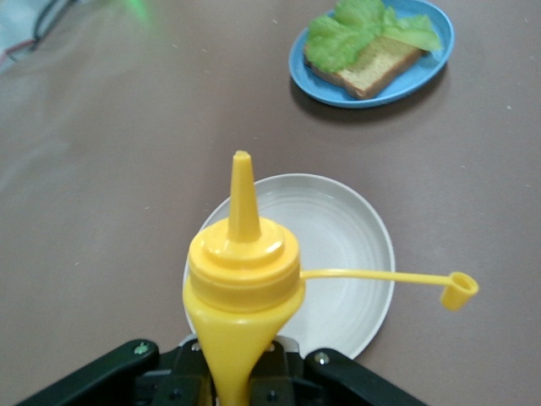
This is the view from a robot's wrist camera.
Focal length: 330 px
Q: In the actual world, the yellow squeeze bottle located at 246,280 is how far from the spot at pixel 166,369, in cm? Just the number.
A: 4.3
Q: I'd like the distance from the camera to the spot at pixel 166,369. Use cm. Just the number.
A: 10.6
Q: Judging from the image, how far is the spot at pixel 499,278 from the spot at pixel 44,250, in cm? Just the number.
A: 52.6
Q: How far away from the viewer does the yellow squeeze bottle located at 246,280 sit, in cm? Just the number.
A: 9.4
